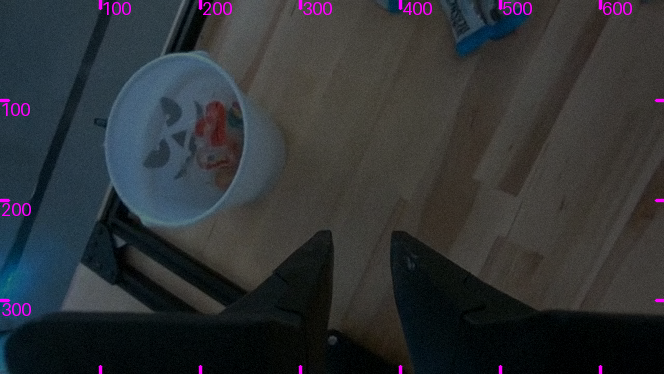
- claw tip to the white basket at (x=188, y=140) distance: 33.0cm
